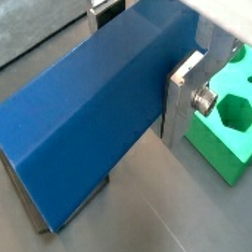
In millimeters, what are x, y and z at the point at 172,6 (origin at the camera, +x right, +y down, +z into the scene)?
(25, -48, 125)

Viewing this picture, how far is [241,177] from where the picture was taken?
1.059ft

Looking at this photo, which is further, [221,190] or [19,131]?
[221,190]

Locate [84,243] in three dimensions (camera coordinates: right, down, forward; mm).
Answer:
(-53, 115, 293)

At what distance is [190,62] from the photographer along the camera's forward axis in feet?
0.364

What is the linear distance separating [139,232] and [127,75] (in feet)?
0.746

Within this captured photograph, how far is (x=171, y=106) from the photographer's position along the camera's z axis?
11.6 cm

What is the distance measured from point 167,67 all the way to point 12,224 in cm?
28.7

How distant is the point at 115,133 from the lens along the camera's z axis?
109 millimetres

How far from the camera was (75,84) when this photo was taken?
0.326 ft

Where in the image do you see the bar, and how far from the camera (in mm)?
(72,133), 92 mm

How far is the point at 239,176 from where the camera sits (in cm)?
31.2

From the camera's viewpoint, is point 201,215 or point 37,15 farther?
point 37,15

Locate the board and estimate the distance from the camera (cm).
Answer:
[243,115], 33.5 cm

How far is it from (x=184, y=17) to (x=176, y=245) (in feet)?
0.751

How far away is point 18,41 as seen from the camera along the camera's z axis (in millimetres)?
466

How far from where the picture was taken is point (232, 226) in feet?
0.956

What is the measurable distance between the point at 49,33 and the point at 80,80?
43.6 centimetres

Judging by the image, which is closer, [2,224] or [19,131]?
[19,131]
